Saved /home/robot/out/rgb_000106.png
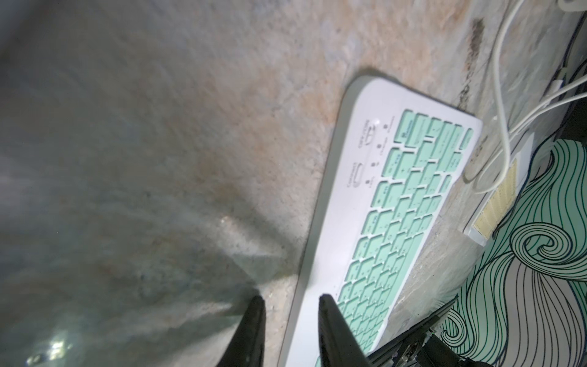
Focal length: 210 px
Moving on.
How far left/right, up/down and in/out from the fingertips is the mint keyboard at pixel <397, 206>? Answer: 66 mm right; 20 mm up; 46 mm forward
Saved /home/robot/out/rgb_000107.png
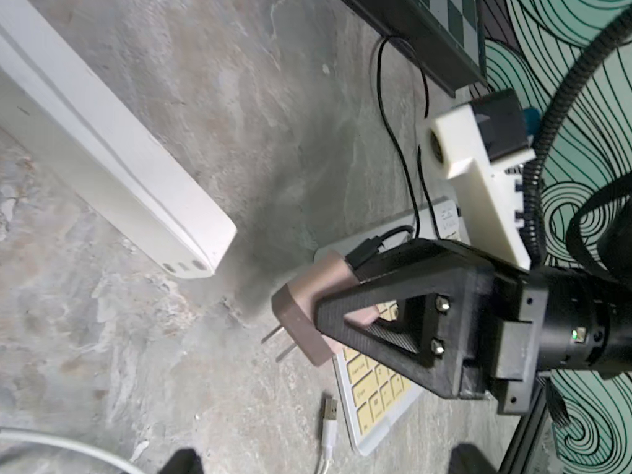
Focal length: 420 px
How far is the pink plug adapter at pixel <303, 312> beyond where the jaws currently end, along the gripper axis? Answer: 104 mm
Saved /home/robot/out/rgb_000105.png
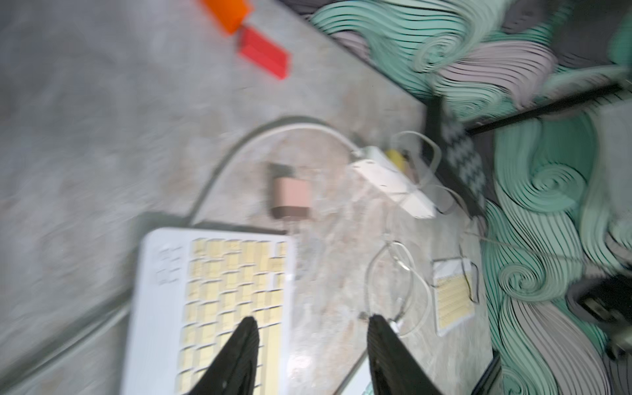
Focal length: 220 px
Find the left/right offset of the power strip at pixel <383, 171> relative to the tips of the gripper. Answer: 114 mm right
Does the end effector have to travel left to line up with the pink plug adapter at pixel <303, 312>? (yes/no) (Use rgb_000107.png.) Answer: Yes
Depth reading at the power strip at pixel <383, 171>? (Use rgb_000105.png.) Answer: 353 mm
